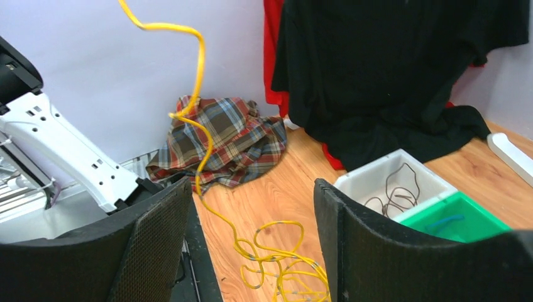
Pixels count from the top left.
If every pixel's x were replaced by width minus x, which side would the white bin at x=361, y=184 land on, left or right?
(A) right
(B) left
B
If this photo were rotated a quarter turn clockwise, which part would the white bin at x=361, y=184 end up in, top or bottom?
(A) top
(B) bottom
B
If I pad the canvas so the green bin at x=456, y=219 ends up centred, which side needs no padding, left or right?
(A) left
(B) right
A
